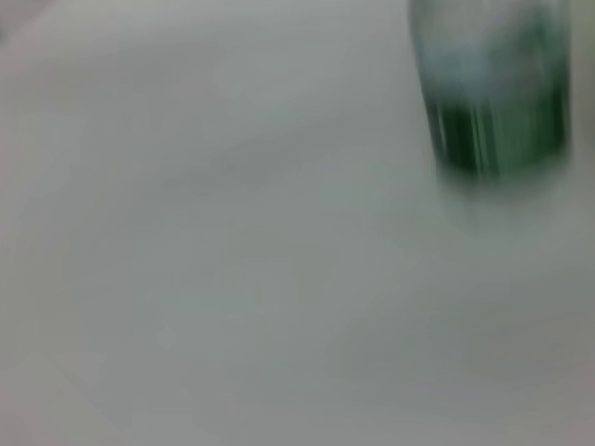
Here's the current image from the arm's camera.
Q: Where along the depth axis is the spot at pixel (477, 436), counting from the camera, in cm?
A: 30.5 cm
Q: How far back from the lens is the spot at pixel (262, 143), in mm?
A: 439 mm
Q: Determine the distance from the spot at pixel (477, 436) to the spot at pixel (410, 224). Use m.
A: 0.104 m
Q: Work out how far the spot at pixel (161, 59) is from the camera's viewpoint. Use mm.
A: 512 mm
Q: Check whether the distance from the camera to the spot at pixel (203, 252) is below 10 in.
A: Nope
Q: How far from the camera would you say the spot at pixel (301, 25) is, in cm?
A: 50.6 cm
